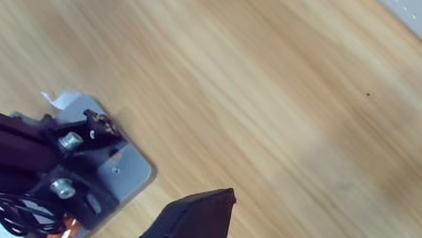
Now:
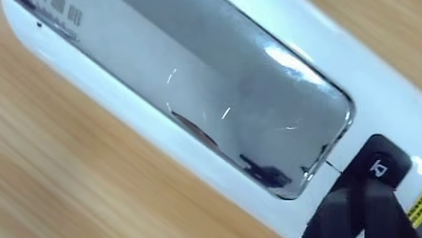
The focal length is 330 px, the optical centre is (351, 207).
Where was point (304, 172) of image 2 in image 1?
out of view
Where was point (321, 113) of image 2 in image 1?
out of view
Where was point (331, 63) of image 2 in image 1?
out of view
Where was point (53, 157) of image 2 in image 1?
out of view
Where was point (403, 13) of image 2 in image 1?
out of view
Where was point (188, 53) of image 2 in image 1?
out of view
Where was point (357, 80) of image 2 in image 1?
out of view
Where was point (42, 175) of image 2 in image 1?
out of view
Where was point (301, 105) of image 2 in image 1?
out of view
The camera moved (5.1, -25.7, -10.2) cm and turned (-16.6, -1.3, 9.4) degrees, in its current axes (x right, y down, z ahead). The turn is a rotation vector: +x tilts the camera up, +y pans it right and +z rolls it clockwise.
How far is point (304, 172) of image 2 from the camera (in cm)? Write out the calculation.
Same point in image 1: out of view, so can't triangulate
Estimated depth ≈ 13.2 cm
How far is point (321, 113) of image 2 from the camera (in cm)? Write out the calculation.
Same point in image 1: out of view, so can't triangulate
Estimated depth ≈ 12.8 cm
